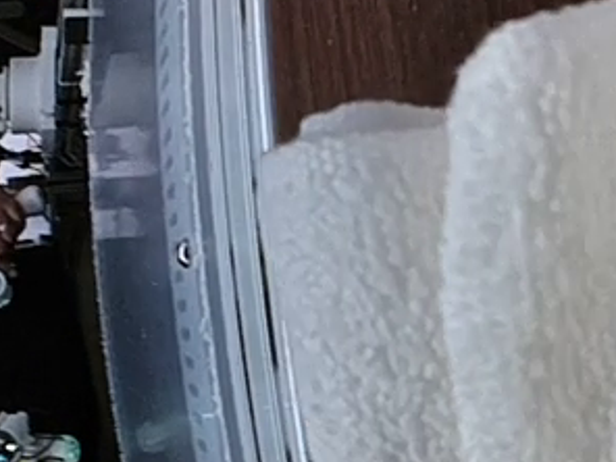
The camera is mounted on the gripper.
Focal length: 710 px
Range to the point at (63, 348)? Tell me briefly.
Somewhere near 94.5 centimetres.

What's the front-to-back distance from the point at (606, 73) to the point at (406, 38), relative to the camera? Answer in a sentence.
The point at (406, 38) is 5.2 centimetres farther back.

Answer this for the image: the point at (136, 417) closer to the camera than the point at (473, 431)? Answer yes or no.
No

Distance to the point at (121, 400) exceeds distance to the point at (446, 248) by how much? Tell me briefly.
About 48.5 centimetres.

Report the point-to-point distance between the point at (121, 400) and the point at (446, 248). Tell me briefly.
Roughly 53.0 centimetres in a straight line.

